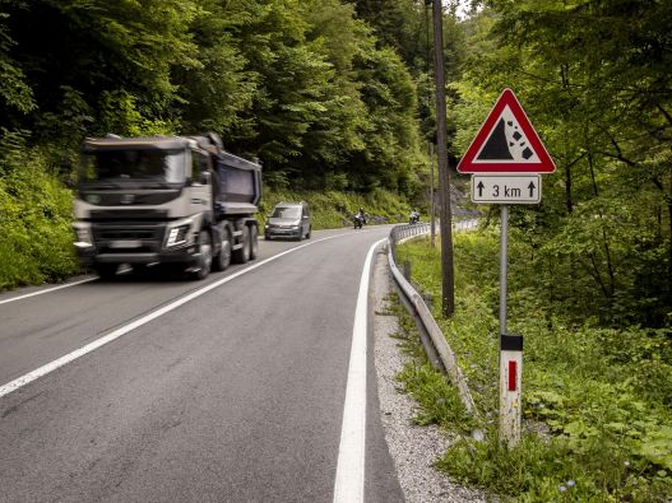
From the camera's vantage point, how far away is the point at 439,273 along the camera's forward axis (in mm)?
15930

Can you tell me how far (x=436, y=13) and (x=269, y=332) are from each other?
601cm

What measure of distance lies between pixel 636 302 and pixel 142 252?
9560mm

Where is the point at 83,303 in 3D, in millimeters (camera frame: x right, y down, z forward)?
(-4141, 857, 8902)

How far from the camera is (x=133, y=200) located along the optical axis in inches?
431

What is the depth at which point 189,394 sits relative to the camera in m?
4.90

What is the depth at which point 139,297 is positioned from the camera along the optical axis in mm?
9690

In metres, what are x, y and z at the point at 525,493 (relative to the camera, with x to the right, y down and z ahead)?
(1.11, 1.42, 3.23)

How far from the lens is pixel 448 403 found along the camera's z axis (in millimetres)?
4643

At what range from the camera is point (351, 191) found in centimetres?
4864

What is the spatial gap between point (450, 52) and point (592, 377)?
233 feet

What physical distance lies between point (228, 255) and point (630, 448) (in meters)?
11.9

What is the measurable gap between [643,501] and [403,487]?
53.6 inches

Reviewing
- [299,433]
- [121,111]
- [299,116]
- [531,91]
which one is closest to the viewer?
[299,433]

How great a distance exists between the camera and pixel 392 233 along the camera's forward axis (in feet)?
59.7

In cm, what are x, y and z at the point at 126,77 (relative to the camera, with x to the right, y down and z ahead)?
(-744, -621, 1934)

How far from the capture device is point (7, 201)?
1234 cm

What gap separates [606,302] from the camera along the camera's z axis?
1178 centimetres

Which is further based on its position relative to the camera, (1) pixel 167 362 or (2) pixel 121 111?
(2) pixel 121 111

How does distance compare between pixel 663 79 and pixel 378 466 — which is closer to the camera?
pixel 378 466

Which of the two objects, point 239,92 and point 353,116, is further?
point 353,116

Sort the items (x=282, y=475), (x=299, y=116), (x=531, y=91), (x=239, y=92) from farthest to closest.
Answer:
(x=299, y=116) → (x=239, y=92) → (x=531, y=91) → (x=282, y=475)

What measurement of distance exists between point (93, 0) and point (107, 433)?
14.1 m
